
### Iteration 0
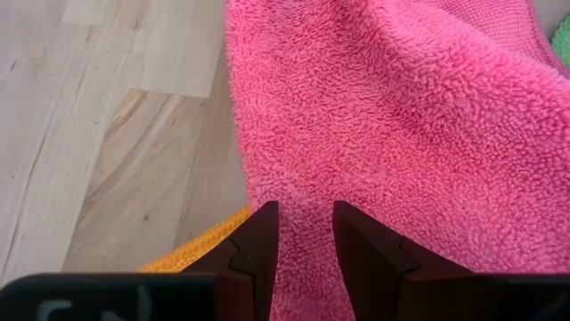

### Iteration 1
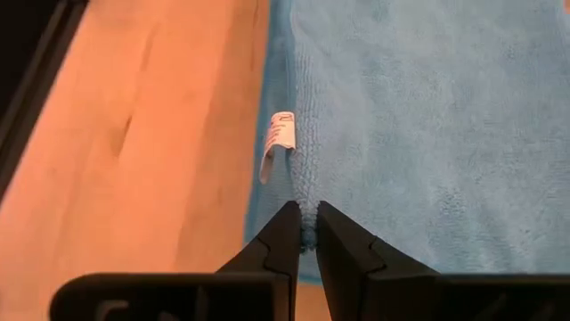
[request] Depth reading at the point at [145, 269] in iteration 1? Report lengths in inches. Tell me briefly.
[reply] 5.9 inches.

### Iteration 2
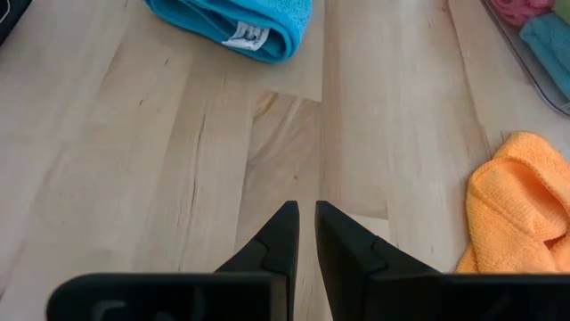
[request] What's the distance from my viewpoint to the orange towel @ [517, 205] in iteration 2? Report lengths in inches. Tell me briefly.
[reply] Around 7.4 inches.

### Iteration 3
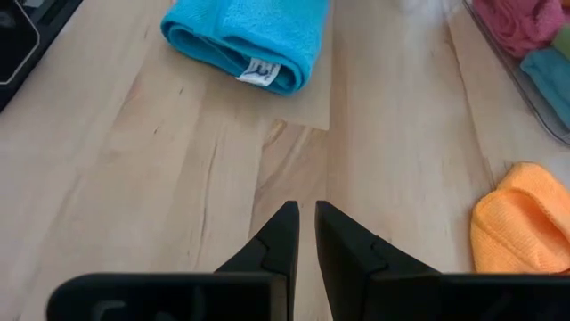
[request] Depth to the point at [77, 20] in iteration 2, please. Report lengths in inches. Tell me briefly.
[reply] The camera is 7.3 inches from the point at [77, 20] in iteration 2.
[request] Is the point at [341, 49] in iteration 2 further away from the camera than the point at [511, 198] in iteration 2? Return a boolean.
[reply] True
